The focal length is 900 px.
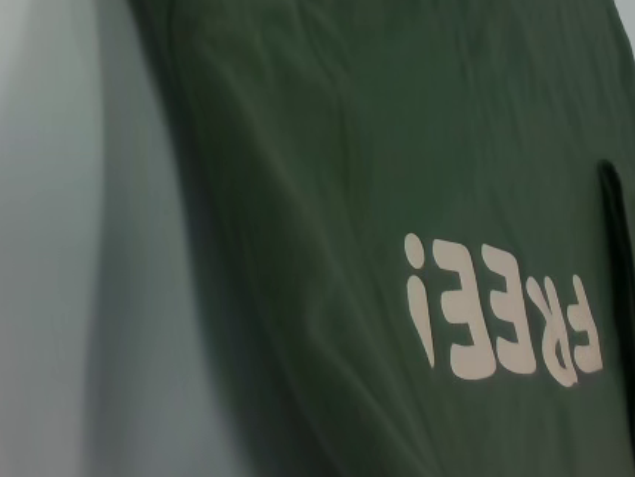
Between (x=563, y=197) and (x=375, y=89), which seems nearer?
(x=375, y=89)

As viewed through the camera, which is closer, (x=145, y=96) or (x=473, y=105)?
(x=145, y=96)

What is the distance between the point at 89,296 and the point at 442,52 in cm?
24.4

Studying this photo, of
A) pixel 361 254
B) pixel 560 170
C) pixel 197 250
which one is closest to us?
pixel 197 250

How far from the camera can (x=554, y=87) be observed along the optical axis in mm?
512

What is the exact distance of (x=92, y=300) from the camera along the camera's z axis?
210 mm

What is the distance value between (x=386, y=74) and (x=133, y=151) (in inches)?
5.87

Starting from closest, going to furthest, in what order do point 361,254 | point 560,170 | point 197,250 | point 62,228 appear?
1. point 62,228
2. point 197,250
3. point 361,254
4. point 560,170

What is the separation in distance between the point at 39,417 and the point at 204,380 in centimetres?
5.2

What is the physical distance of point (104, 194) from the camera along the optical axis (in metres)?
0.223

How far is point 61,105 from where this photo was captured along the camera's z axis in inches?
8.64

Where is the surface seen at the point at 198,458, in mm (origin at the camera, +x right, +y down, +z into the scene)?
(-30, 55, 225)

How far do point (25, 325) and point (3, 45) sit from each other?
68 millimetres

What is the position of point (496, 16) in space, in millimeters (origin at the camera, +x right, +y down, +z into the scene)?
(92, -115, 469)

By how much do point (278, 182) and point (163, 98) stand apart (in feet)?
0.133

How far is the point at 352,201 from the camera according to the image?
0.309 metres

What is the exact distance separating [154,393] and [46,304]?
3.6cm

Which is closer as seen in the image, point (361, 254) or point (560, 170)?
point (361, 254)

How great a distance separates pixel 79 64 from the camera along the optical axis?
228 millimetres

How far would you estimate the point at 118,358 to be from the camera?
0.696ft

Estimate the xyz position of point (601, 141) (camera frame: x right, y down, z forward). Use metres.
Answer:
(0.167, -0.058, 0.546)

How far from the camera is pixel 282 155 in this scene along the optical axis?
0.273m

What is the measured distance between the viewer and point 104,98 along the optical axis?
232 mm
